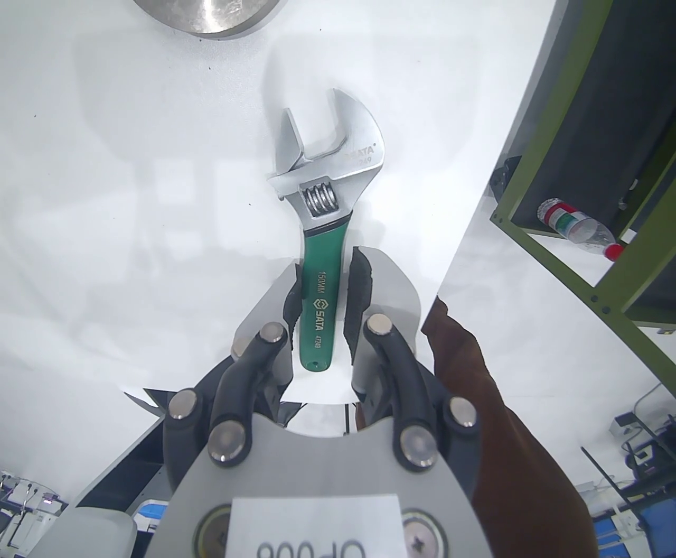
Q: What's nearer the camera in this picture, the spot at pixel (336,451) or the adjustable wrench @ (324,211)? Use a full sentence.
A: The nearer to the camera, of the spot at pixel (336,451) and the adjustable wrench @ (324,211), is the spot at pixel (336,451).
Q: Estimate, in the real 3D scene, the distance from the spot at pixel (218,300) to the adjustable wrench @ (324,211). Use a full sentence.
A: The distance from the spot at pixel (218,300) to the adjustable wrench @ (324,211) is 85 millimeters.
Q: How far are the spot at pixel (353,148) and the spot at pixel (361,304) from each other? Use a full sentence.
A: From the spot at pixel (353,148) to the spot at pixel (361,304) it is 59 millimeters.
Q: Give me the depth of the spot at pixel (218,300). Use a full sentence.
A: The camera is separated from the spot at pixel (218,300) by 145 millimeters.
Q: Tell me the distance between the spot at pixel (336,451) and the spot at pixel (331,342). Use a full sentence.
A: Measured point to point, the spot at pixel (336,451) and the spot at pixel (331,342) are 94 millimeters apart.
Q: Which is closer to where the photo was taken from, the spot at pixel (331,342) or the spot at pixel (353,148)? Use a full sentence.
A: Checking the spot at pixel (331,342) against the spot at pixel (353,148), the one with less depth is the spot at pixel (353,148).
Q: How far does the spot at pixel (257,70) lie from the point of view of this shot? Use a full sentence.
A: The range from the camera to the spot at pixel (257,70) is 81 millimeters.
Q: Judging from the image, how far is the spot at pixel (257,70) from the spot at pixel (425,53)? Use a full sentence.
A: From the spot at pixel (257,70) to the spot at pixel (425,53) it is 55 millimeters.
